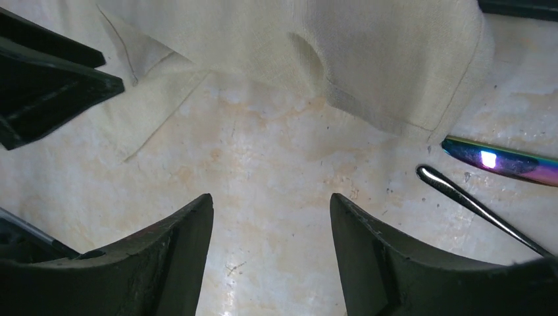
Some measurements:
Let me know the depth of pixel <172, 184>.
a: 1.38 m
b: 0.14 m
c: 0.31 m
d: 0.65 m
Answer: c
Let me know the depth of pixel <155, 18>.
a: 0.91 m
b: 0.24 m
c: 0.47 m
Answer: b
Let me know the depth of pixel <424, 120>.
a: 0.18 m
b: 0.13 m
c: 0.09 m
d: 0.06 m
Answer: a
